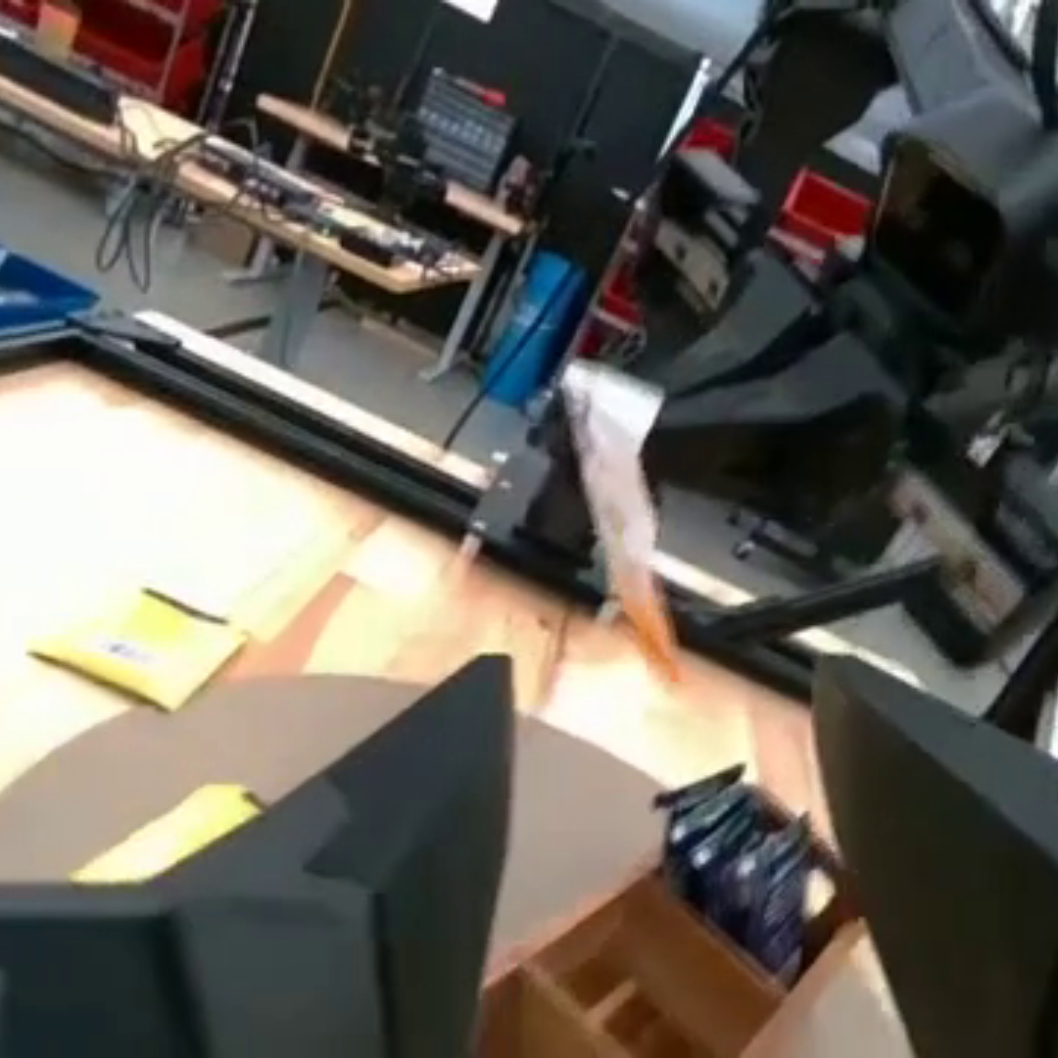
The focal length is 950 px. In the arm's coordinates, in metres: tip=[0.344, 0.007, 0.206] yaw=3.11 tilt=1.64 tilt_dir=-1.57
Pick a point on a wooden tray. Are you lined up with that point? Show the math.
Wooden tray: at (639, 985)
Where the gripper would land if lowered straight down: below the image
Offset right in the image ≈ 0.102 m
Offset up in the image ≈ 0.192 m
Image right, in the arm's axes = (cos(yaw), sin(yaw)) = (cos(3.11), sin(3.11)) = (-1.000, 0.032)
Image up, in the arm's axes = (-sin(yaw), cos(yaw)) = (-0.032, -1.000)
Move = offset right × image right + offset up × image up = 0.102 × (-1.000, 0.032) + 0.192 × (-0.032, -1.000) = (-0.108, -0.189) m
New position = tip + move = (0.344, 0.007) + (-0.108, -0.189) = (0.236, -0.182) m
Length of the move = √((-0.108)² + (-0.189)²) = 0.218 m
Lined up (within 0.02 m)? 0.218 ≥ 0.02, so no
